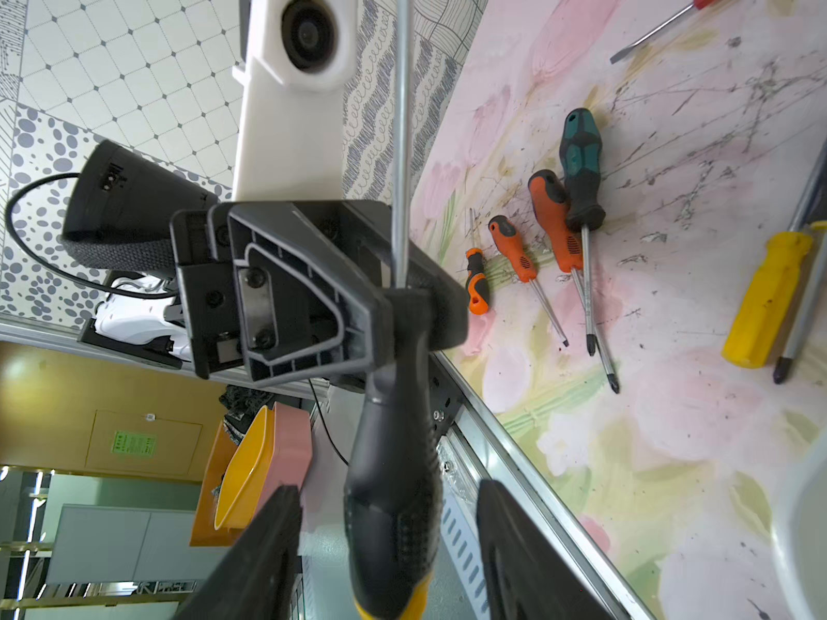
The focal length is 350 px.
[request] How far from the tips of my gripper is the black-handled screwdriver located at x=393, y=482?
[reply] 0.9 centimeters
